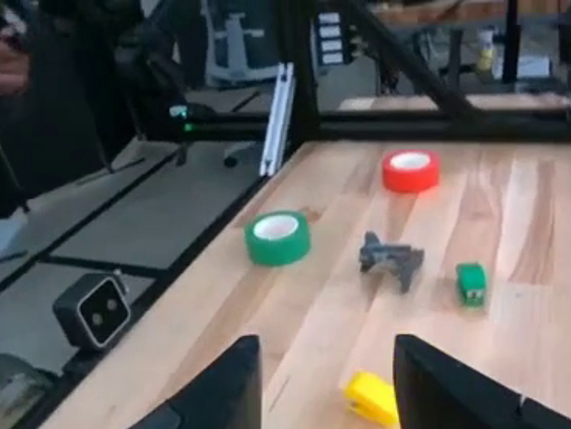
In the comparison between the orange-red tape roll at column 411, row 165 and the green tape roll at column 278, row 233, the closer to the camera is the green tape roll.
